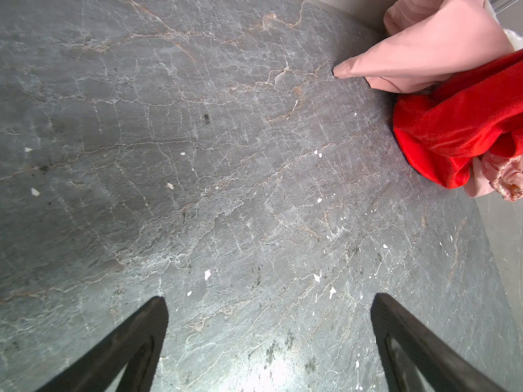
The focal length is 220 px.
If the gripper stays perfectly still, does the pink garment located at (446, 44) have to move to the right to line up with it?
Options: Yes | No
No
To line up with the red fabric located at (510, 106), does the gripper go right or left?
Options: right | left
right
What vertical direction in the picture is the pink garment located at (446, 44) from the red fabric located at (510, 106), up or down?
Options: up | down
up
